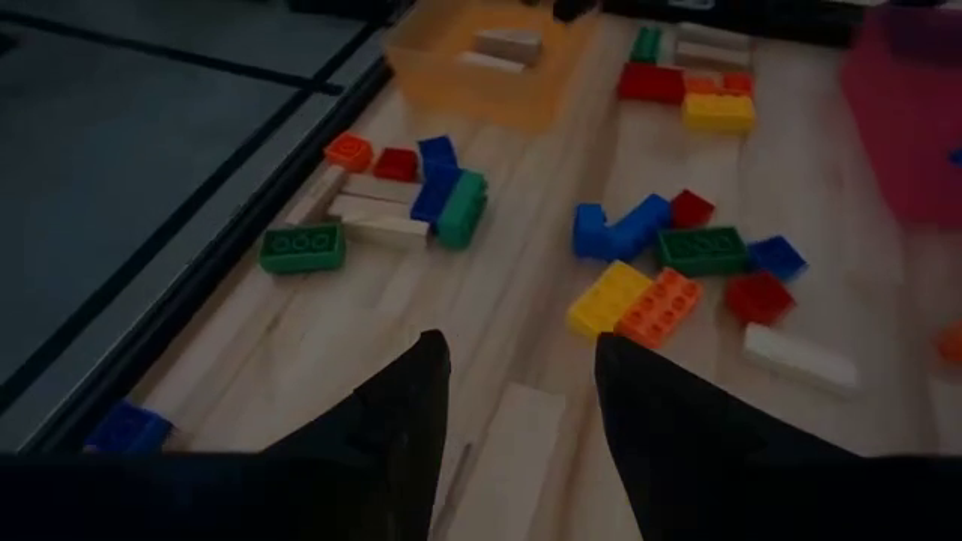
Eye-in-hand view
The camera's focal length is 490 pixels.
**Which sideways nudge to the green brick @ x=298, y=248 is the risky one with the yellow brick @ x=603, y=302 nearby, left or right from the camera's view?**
Right.

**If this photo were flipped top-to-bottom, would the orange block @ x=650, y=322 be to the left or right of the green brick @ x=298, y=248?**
Right.

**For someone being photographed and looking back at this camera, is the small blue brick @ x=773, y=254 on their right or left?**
Left.

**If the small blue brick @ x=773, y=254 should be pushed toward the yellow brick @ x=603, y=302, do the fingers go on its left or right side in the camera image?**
Right.

